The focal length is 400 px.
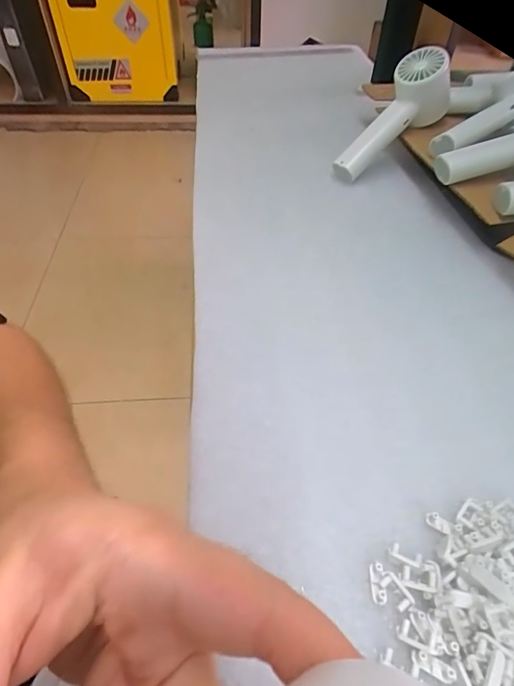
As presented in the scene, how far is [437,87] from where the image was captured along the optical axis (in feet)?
1.539

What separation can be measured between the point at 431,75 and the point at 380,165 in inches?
4.23

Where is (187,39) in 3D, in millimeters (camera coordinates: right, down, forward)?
(-307, -1348, 1794)

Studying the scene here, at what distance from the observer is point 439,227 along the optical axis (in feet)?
1.413

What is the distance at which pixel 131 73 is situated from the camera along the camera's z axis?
1.721m

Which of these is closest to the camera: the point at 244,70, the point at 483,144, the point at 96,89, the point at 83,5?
the point at 483,144

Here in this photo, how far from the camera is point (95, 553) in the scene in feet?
0.346

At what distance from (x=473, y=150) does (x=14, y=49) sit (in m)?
1.919

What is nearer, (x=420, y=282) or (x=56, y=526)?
(x=56, y=526)

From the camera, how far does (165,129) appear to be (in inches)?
79.33

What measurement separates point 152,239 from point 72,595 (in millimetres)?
1725

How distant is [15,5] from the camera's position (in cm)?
144.1

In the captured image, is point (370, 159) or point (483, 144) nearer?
point (483, 144)

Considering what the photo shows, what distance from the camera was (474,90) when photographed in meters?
0.508

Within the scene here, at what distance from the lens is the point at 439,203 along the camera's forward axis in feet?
1.377

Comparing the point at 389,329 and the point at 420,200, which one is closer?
the point at 420,200

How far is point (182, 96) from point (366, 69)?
1.436 meters

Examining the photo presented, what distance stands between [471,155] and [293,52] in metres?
0.609

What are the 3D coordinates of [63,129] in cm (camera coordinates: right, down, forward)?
(-87.8, -96.6, 182.9)

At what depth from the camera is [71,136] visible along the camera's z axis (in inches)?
73.17

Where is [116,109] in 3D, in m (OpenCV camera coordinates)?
(-0.654, -1.086, 1.874)

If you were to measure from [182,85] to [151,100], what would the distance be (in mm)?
201

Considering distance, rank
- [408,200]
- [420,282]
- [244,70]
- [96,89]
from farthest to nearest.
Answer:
[96,89] → [244,70] → [420,282] → [408,200]
